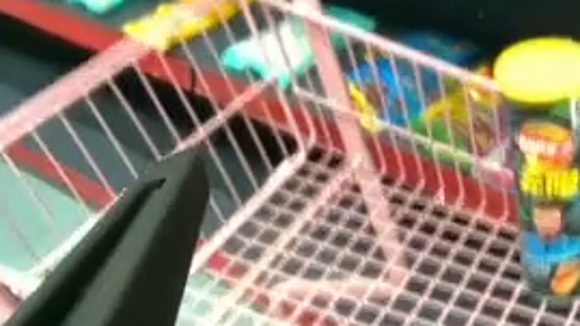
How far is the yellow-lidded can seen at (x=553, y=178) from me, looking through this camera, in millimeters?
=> Around 472 millimeters
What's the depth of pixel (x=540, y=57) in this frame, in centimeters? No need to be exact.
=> Around 47 centimeters
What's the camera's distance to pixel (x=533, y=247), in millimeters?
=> Around 523 millimeters
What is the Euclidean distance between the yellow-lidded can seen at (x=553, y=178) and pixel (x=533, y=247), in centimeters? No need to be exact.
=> Around 8 centimeters
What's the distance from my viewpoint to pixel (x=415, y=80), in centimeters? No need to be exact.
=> Around 94 centimeters
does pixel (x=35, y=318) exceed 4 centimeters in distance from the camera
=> Yes
